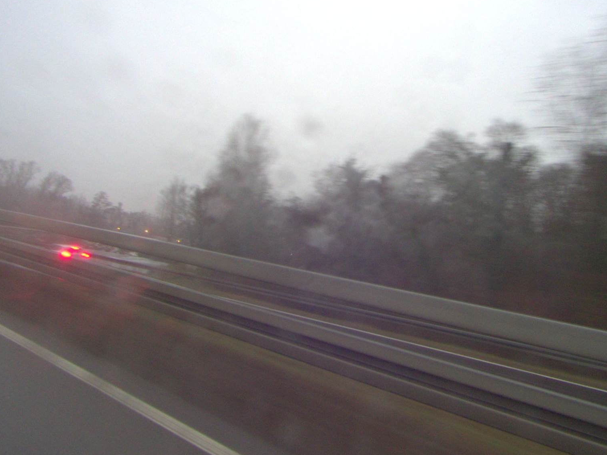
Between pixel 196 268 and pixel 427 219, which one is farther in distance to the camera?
pixel 427 219

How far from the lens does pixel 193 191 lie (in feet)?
96.9

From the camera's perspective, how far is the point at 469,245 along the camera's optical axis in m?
36.0

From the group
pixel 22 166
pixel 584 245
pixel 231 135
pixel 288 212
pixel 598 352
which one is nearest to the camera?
pixel 598 352

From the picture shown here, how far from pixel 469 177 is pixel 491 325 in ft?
126

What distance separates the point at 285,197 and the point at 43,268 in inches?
2075

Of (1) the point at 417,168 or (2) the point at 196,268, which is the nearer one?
(2) the point at 196,268

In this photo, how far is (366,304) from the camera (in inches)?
878

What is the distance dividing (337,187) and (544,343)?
45.9 metres

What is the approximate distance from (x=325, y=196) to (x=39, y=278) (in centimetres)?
3346

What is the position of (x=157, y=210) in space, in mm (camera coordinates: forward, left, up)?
(28796, 10315, 1181)

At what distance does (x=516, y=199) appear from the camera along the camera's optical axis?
107ft

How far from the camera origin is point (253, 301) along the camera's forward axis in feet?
72.7

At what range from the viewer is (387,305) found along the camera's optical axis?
69.9 feet

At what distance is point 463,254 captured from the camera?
1413 inches

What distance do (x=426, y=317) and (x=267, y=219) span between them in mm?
39407

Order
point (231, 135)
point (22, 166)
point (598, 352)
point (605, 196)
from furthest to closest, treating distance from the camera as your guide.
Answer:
point (231, 135)
point (605, 196)
point (22, 166)
point (598, 352)

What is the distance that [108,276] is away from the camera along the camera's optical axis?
493 centimetres

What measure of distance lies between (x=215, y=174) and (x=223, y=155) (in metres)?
2.96

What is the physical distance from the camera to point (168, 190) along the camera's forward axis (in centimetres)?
2892

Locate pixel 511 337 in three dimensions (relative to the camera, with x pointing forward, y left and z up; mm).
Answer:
(17985, -9748, -4974)

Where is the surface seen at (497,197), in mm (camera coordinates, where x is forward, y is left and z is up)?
(51377, -25841, 3878)

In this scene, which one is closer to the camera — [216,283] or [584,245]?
[216,283]
